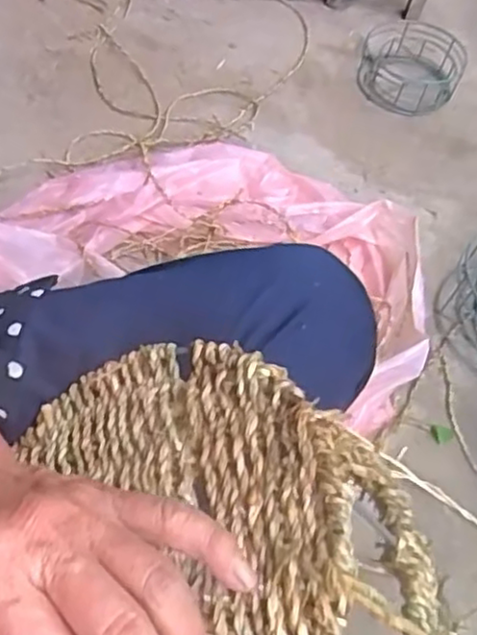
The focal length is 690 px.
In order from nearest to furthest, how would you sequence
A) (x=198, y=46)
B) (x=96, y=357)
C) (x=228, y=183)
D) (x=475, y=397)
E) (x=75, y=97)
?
(x=96, y=357) → (x=475, y=397) → (x=228, y=183) → (x=75, y=97) → (x=198, y=46)

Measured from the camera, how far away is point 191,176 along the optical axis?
3.369ft

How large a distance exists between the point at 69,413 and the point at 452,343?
729mm

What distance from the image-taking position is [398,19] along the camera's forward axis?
4.558ft

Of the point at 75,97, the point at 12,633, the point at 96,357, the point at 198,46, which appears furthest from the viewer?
the point at 198,46

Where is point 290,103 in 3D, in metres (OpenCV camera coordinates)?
(0.095, -0.393, 1.250)

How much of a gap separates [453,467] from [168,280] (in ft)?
1.922

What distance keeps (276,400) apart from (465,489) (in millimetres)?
631

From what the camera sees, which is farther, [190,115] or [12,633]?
[190,115]

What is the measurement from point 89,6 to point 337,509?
128.4cm

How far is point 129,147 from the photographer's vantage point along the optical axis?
1092mm

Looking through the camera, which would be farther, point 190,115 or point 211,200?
point 190,115

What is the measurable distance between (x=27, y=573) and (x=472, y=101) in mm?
1285

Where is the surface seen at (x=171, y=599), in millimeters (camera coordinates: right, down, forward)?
(-23, 94, 237)

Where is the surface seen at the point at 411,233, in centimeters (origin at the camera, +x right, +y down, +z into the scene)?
(24.5, -12.1, 99.8)

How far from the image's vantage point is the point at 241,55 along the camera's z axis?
4.245 feet

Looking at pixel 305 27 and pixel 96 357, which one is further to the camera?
pixel 305 27

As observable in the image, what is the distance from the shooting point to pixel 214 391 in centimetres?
33.2

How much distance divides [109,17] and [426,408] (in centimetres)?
93.4

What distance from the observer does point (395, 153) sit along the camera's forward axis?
117.7 centimetres

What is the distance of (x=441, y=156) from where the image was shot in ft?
3.910

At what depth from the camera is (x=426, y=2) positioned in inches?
56.27

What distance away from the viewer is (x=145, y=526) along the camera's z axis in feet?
0.849
